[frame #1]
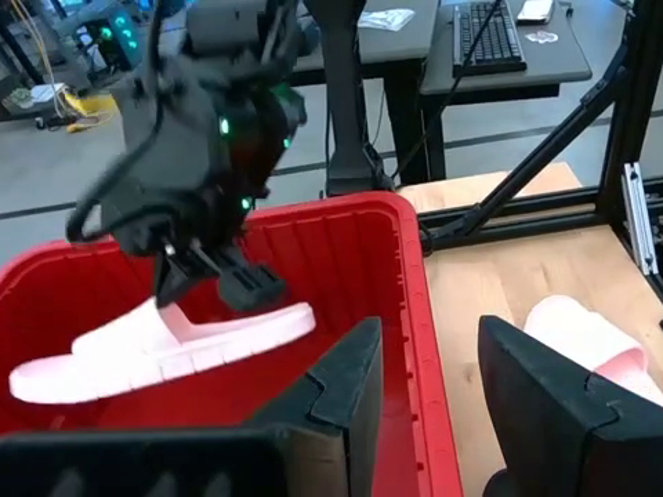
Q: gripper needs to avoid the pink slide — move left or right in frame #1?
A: Right.
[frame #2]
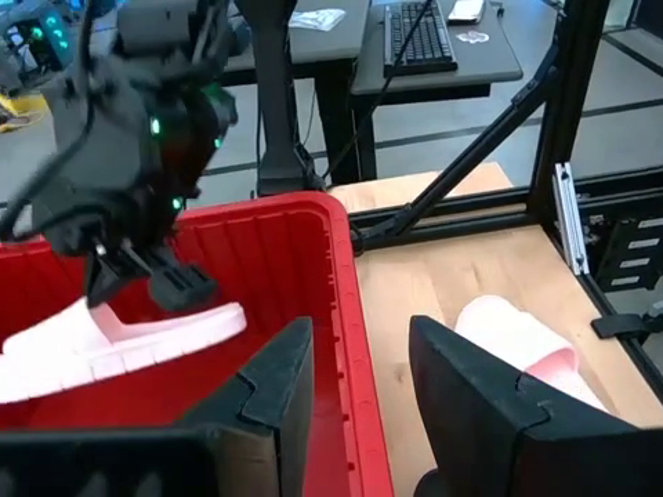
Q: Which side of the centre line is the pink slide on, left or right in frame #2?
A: Left.
